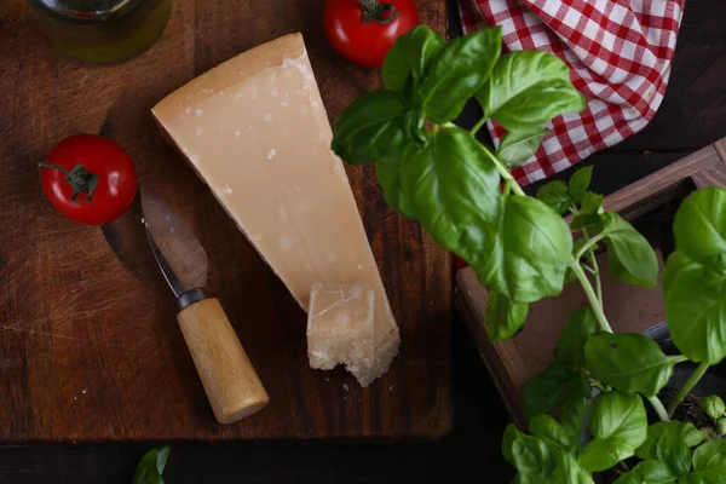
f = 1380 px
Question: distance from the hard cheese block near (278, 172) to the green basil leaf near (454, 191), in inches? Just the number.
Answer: 9

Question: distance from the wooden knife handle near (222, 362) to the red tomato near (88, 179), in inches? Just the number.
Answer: 5

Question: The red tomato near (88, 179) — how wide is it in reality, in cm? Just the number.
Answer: 5

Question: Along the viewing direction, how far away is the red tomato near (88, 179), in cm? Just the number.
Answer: 74

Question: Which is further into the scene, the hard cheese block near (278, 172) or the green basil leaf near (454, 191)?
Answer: hard cheese block

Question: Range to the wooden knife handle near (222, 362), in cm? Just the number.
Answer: 74

